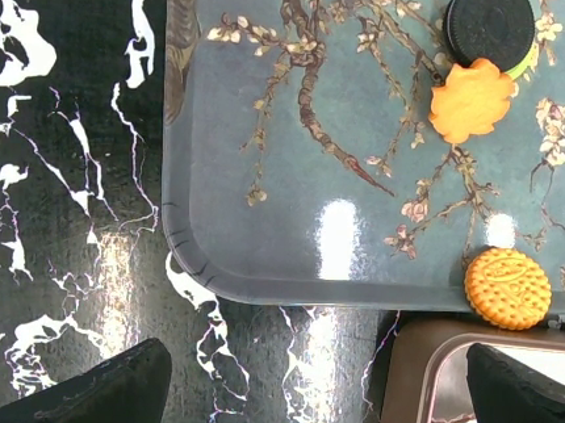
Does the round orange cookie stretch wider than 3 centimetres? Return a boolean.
True
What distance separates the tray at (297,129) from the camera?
26.4 centimetres
